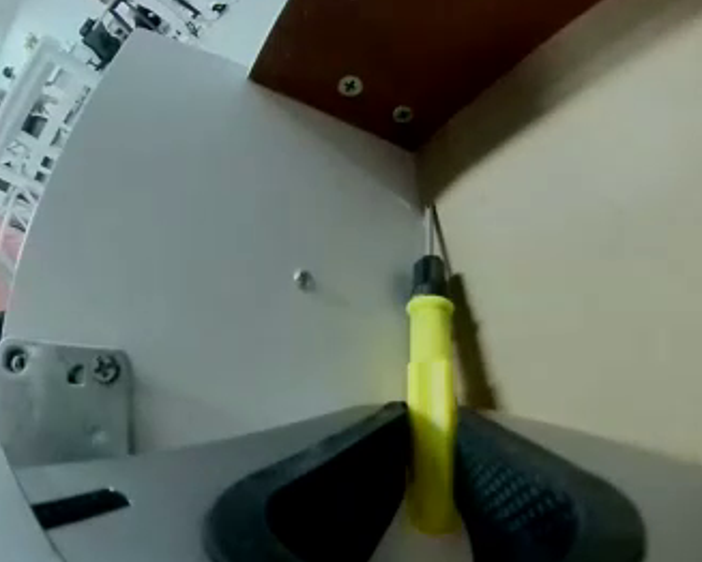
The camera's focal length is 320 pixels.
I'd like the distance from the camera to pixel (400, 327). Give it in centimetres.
Pixel (400, 327) sits about 14 centimetres away.

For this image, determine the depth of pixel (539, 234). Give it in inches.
That's 4 inches.

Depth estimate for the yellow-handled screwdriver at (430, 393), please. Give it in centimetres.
I'd estimate 11 centimetres.

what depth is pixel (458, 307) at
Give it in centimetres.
14 centimetres.

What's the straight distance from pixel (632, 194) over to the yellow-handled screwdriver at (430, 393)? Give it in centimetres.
Roughly 9 centimetres.

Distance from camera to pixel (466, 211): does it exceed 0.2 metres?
no

